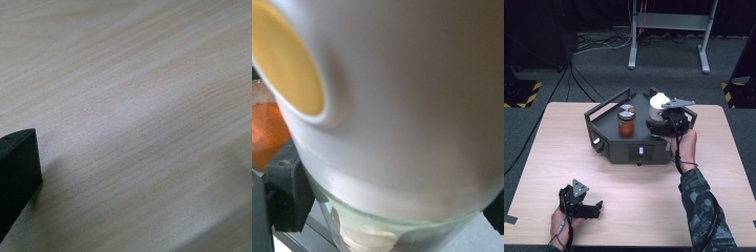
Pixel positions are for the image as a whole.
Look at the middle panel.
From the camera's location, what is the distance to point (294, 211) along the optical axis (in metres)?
0.073

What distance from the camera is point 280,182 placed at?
7.2 cm

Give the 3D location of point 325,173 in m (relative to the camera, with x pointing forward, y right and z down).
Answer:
(0.063, -0.015, 0.013)

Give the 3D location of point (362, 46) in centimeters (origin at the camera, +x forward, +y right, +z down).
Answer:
(3.5, -0.2, -1.2)

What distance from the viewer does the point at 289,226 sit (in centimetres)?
7.4

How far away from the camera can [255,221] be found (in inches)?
2.13

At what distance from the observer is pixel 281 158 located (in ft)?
0.251

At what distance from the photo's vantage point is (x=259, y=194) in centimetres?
6.2

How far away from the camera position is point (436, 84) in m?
0.036

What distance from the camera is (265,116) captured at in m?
0.154

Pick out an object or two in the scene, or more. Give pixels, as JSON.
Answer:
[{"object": "white lid", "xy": [432, 100]}]
